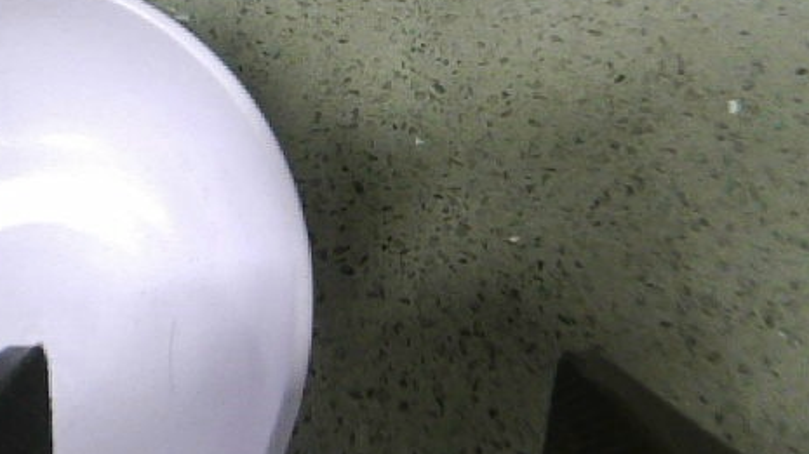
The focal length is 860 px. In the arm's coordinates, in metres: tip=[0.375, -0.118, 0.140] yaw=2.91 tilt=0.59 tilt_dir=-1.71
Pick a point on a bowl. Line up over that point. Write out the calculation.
Bowl: pixel (4, 155)
Spot straight below the gripper: (312, 408)
Gap right in the picture ≈ -0.073 m
Gap up in the picture ≈ 0.055 m
Picture right, in the arm's axes = (cos(yaw), sin(yaw)) = (cos(2.91), sin(2.91)) = (-0.973, 0.230)
Picture up, in the arm's axes = (-sin(yaw), cos(yaw)) = (-0.230, -0.973)
Move = gap right × picture right + gap up × picture up = -0.073 × (-0.973, 0.230) + 0.055 × (-0.230, -0.973) = (0.058, -0.070) m
Target = tip + move = (0.375, -0.118) + (0.058, -0.070) = (0.433, -0.188) m
Length of the move = √(0.058² + (-0.070)²) = 0.091 m
Already lined up (within 0.02 m)? 0.091 ≥ 0.02, so no
